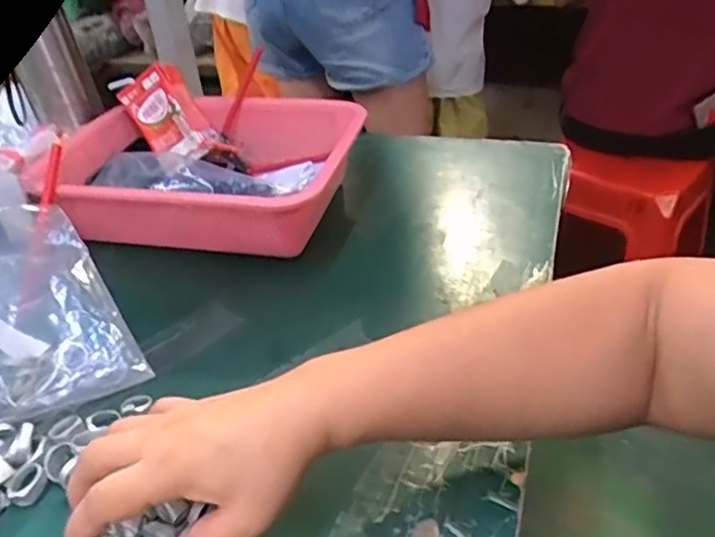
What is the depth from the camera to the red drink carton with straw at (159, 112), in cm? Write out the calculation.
Edge pixels: (156, 61), (204, 133)
Actual span across the view ≈ 9.6 cm
Span in the image = √((204 - 156)² + (133 - 61)²) = 87 px
Focal length ≈ 600 px
Depth = focal length · actual span / span in the image = 600 · 9.6 / 87 = 66.2 cm
